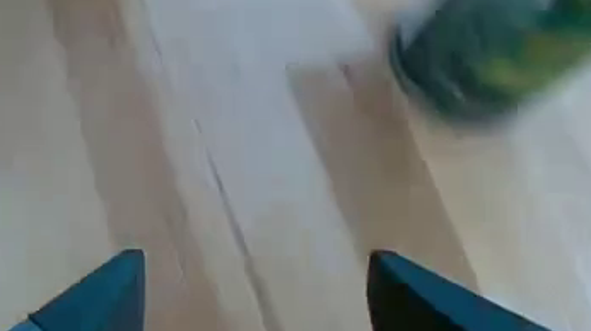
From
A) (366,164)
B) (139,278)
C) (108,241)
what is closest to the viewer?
(139,278)

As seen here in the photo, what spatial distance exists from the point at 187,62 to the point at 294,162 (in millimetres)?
62

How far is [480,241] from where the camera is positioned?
0.778ft

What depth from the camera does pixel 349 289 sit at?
0.214 metres

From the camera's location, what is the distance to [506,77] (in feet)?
0.693

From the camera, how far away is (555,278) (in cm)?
24.1

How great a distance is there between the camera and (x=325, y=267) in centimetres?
21.4

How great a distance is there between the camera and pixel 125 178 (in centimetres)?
20.4

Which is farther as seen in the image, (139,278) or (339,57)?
(339,57)

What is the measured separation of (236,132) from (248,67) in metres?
0.031

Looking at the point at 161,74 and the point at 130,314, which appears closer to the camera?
the point at 130,314

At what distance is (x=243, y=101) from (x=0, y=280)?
0.382ft

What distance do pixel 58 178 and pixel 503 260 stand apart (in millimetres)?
181

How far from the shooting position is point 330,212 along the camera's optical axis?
8.77 inches

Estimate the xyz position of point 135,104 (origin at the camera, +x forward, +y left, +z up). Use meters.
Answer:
(0.215, 0.064, 0.024)

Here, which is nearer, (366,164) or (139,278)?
(139,278)

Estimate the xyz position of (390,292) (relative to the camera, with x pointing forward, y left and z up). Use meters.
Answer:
(0.096, -0.016, -0.022)

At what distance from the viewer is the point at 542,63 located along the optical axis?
20.1cm

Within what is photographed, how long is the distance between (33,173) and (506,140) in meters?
0.201

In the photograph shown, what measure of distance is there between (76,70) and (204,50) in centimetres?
5.4

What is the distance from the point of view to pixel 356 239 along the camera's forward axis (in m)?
0.222

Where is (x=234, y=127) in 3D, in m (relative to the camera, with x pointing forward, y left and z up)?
(0.223, 0.025, 0.016)

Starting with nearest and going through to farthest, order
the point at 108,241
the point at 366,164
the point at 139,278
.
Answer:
the point at 139,278, the point at 108,241, the point at 366,164
